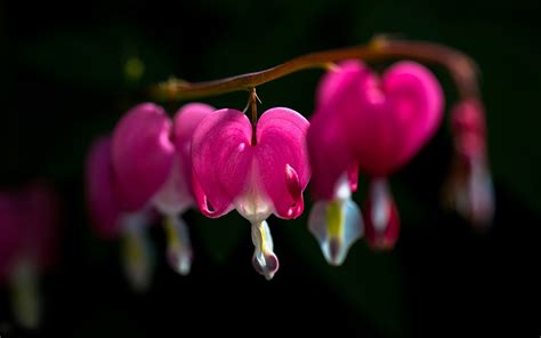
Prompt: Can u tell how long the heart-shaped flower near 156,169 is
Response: 3.7 centimeters

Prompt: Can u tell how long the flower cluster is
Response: 8.0 centimeters

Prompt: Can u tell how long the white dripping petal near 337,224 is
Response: 1.8 centimeters

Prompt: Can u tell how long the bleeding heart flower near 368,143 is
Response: 4.0 centimeters

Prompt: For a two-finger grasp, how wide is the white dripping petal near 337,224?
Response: 1.1 centimeters

